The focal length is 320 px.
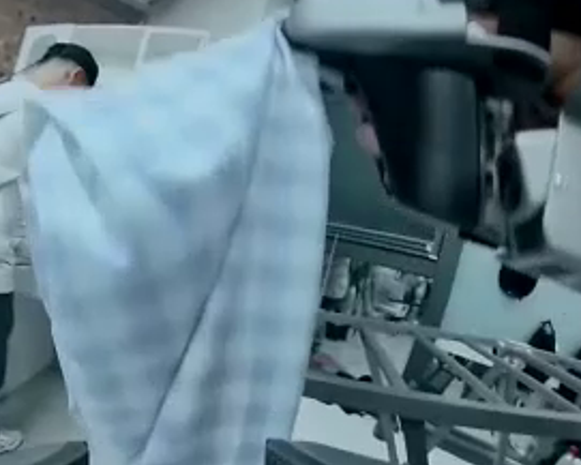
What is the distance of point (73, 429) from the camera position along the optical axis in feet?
3.215

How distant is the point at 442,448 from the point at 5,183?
5.598ft

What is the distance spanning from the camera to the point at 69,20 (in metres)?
1.608

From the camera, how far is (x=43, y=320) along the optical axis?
1.279m

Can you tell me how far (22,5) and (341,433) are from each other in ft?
9.081

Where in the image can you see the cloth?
(172, 354)

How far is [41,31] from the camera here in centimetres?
123.8

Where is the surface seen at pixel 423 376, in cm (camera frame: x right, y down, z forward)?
(55.1, 54.2, 125.2)

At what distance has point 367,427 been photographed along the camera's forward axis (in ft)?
3.932

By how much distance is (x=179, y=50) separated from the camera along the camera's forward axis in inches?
56.89

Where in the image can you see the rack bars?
[494, 384]

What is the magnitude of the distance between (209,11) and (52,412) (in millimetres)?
2334

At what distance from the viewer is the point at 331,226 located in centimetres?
153.1

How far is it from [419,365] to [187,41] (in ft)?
5.621

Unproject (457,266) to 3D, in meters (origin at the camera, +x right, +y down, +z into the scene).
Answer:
(0.678, 0.122, 1.336)

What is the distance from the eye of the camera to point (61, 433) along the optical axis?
0.922 meters
